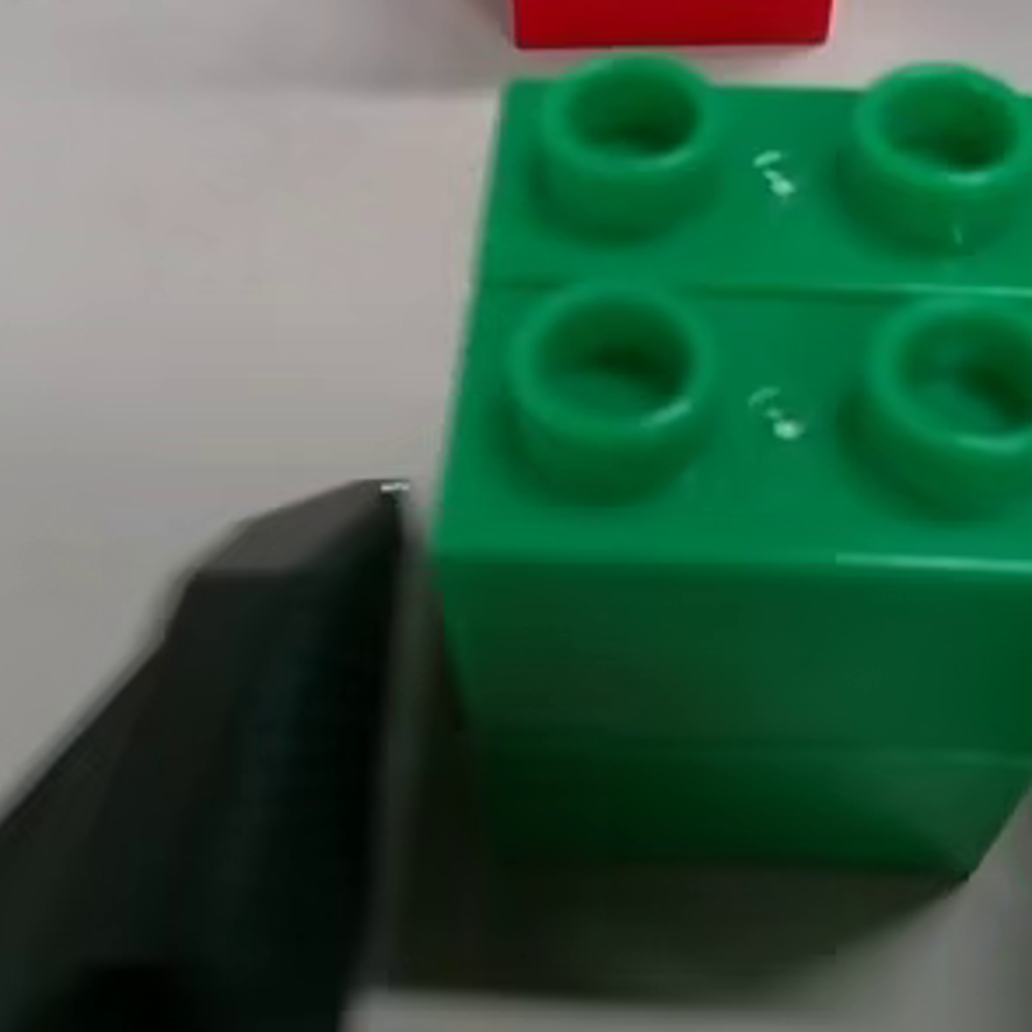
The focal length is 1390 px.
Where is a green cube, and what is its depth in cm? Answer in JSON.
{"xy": [795, 554], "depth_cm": 6.6}
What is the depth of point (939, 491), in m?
0.067
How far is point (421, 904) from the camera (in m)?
0.086
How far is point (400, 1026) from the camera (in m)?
0.082
